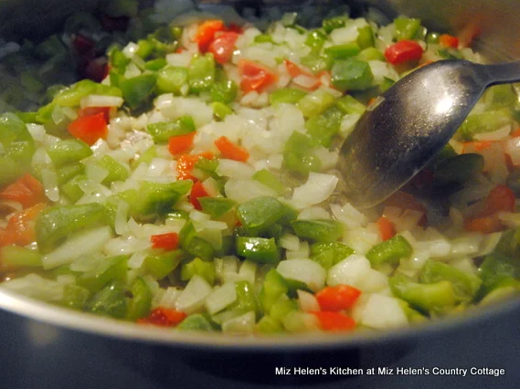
What's the real length of the green vegetable chunk at pixel column 65, row 223, longest dimension? -> about 2.1 centimeters
From this photo, how wide is the diced green bell pepper at pixel column 154, row 198? -> about 1.0 centimeters
Determine the length of the diced green bell pepper at pixel column 154, row 198. -> about 1.9 centimeters
